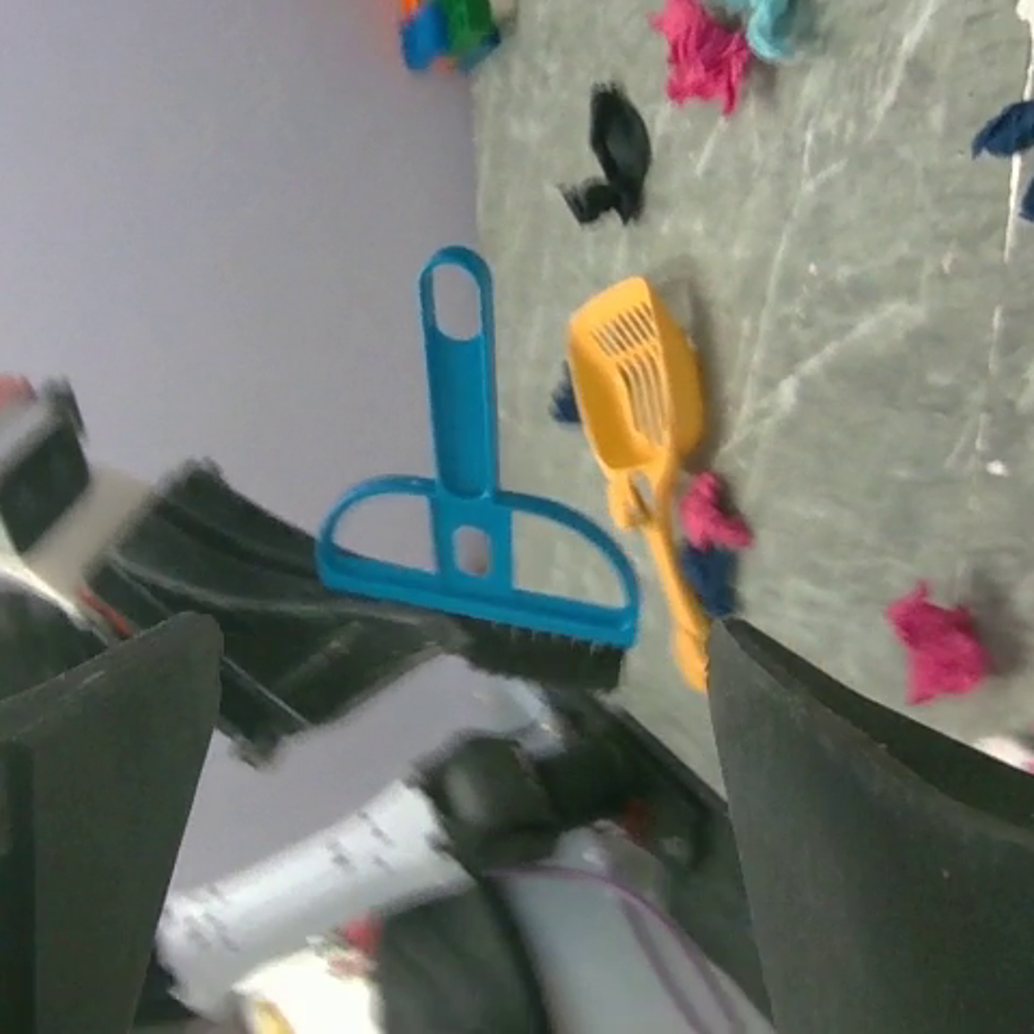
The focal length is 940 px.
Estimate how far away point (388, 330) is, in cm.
81.4
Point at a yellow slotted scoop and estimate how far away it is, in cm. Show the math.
Location: (634, 365)
Endpoints: (615, 284), (705, 688)
Apparent size = √((705 − 615)² + (688 − 284)²) = 414 px
Real size ≈ 24.1 cm
Distance = focal length × real size ÷ apparent size = 940 × 24.1 ÷ 414 = 54.7 cm
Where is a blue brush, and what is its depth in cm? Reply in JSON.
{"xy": [468, 500], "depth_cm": 26.6}
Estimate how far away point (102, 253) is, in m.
0.710
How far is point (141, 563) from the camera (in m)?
0.315
